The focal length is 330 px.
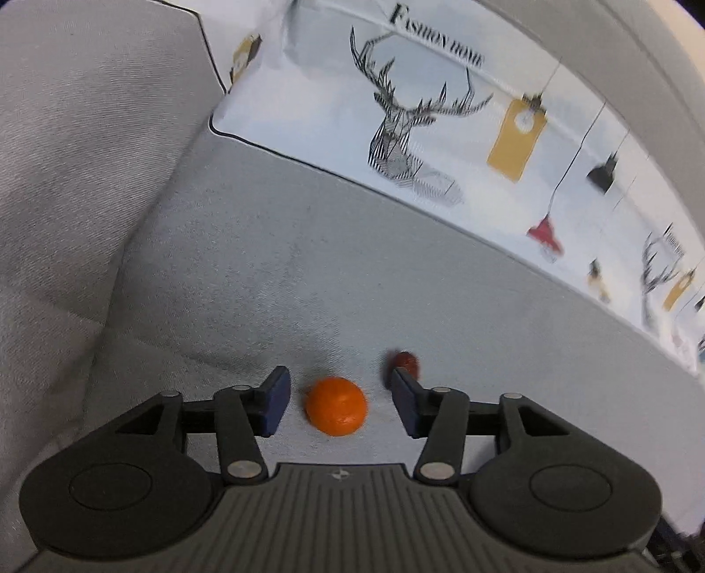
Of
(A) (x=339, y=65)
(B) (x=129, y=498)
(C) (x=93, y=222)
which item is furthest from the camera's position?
(A) (x=339, y=65)

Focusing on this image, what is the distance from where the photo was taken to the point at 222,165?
0.868ft

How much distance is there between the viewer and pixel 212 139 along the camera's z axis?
0.270 m

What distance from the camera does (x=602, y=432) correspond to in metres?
0.294

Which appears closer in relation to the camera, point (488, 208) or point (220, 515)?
point (220, 515)

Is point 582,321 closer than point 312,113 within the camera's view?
No

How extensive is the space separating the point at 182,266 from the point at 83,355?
0.326ft

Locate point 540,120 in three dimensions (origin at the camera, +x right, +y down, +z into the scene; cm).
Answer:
(26.8, -23.8, 33.9)

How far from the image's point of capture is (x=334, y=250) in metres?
0.269

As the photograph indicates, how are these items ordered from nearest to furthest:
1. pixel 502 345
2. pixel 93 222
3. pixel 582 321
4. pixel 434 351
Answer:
pixel 93 222, pixel 434 351, pixel 502 345, pixel 582 321

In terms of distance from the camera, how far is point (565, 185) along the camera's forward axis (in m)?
0.389

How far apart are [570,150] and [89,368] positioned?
1.920ft

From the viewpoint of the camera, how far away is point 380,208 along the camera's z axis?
31.0 centimetres

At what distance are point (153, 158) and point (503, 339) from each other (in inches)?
13.11

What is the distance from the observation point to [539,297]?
1.135ft

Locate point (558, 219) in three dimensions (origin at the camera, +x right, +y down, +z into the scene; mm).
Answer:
(327, -116, 411)

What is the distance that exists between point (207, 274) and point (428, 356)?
0.597 feet

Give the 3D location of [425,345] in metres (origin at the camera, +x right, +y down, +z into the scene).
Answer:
(0.067, 0.041, 0.261)

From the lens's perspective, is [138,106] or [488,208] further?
[488,208]

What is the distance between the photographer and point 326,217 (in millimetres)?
282

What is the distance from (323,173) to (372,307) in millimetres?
142

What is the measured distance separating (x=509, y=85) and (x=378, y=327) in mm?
354

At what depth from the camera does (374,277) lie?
10.70 inches
